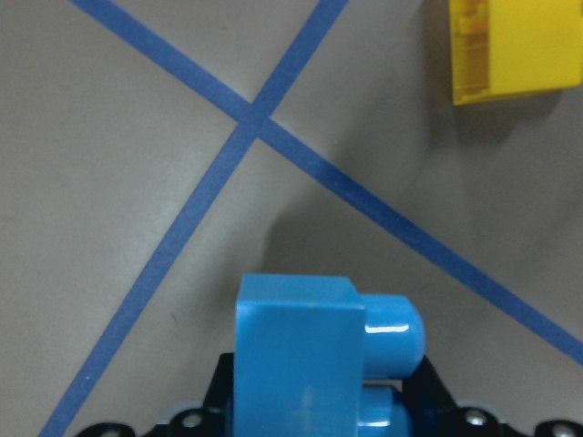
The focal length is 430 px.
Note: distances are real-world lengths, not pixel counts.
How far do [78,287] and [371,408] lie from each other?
0.462 ft

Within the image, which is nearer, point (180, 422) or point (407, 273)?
point (180, 422)

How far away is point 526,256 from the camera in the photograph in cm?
20.2

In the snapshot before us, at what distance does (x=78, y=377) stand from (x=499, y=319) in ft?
0.673

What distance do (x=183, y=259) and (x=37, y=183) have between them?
0.230 feet

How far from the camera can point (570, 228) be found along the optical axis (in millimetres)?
201

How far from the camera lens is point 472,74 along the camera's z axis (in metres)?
0.170

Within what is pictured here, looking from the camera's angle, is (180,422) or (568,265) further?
(568,265)

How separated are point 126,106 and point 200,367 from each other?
0.410 ft

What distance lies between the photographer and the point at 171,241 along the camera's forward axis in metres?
0.194

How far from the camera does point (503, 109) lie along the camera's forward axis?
7.51 inches

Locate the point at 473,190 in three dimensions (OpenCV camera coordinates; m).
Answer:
(0.080, -0.012, 0.197)

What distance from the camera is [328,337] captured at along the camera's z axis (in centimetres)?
12.1

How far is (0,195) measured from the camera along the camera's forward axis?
0.603 ft

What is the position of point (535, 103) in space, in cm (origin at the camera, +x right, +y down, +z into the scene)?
(10.6, -5.1, 19.1)

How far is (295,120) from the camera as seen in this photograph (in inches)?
7.35

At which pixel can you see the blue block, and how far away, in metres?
[301, 356], 0.121 metres

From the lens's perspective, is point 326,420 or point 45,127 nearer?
point 326,420
